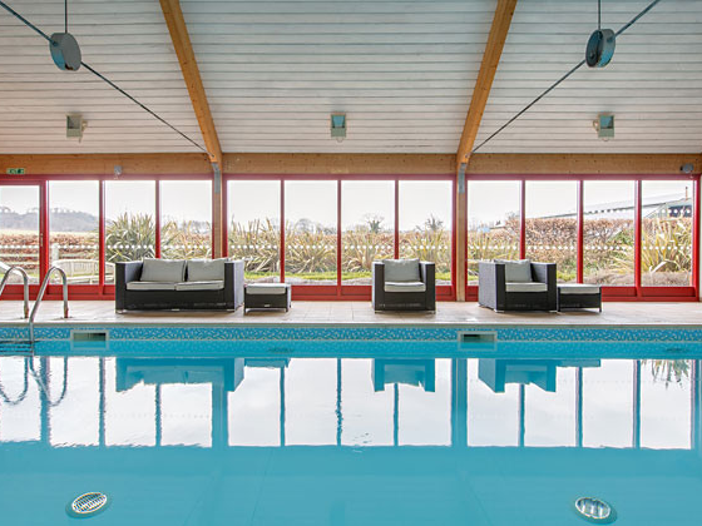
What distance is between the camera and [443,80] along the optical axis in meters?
6.83

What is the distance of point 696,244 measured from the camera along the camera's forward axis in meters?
8.45

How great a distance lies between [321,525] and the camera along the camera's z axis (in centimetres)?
198

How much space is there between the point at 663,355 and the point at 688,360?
9.7 inches

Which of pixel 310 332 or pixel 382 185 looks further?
pixel 382 185

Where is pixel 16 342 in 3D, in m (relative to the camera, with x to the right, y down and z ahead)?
(-3.88, 0.92, 5.42)

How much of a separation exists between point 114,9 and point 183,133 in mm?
2246

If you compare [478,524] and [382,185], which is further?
[382,185]

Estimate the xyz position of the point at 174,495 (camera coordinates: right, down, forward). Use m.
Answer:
(-0.82, 1.08, 2.18)

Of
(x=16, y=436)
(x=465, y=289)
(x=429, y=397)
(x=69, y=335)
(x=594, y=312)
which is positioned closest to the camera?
(x=16, y=436)

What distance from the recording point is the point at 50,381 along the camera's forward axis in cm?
408

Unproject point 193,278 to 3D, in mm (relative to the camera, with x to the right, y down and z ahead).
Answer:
(-2370, 236, 7091)

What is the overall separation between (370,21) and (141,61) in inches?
123

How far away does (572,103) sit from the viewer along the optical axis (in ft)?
23.6

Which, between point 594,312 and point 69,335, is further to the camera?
point 594,312

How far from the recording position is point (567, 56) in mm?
6408

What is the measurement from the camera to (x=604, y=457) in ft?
8.69

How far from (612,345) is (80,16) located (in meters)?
7.59

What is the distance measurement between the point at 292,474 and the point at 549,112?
6.86 meters

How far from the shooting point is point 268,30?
19.9 feet

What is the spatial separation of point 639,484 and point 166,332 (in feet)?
16.3

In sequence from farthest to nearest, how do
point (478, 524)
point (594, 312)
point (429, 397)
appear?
point (594, 312), point (429, 397), point (478, 524)

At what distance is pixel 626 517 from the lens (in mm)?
2054
